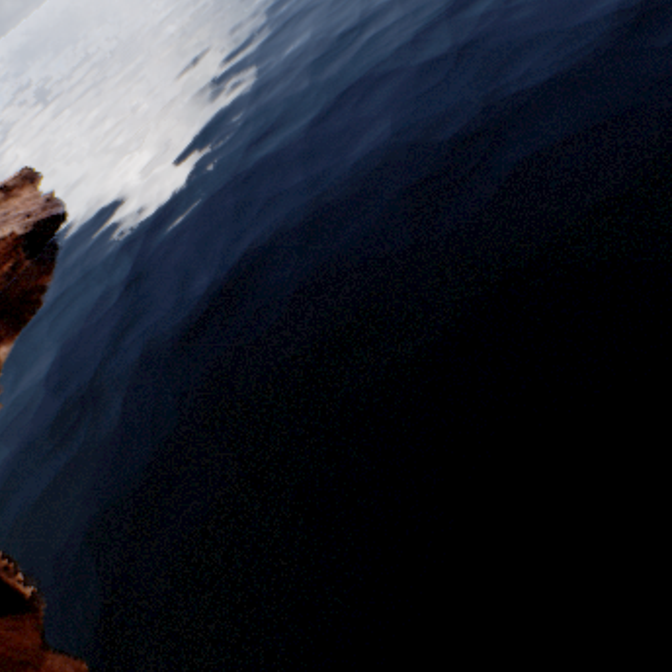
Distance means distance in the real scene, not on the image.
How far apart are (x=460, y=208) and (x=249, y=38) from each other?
39.1 metres

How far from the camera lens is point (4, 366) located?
3464 cm

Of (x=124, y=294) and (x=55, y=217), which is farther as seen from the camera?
(x=55, y=217)

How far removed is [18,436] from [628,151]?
87.9 ft

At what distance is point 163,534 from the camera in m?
18.9

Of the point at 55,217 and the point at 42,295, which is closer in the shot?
the point at 42,295

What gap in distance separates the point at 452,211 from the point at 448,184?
5.60 feet

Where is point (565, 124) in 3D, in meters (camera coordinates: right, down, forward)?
(7.81, -7.22, 21.03)

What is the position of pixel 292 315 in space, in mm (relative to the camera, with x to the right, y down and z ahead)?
(-1569, -761, 22641)

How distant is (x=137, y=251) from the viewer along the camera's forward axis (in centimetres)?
3495

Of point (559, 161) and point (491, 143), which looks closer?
point (559, 161)

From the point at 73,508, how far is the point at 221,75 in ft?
125

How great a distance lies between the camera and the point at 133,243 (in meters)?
36.0

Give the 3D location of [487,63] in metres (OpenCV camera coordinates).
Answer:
(6.57, -11.81, 26.86)

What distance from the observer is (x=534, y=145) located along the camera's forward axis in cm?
2123

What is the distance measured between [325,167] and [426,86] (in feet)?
19.4

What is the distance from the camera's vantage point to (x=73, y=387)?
2838 cm

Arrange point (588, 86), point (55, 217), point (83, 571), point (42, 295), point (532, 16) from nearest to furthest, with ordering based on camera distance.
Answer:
1. point (83, 571)
2. point (588, 86)
3. point (532, 16)
4. point (42, 295)
5. point (55, 217)

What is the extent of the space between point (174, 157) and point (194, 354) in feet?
73.3

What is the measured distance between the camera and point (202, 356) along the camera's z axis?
24.1m

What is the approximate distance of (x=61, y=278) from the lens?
3888cm

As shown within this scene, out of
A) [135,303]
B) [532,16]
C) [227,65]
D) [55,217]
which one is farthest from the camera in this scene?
[227,65]

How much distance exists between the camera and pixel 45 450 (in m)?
26.1
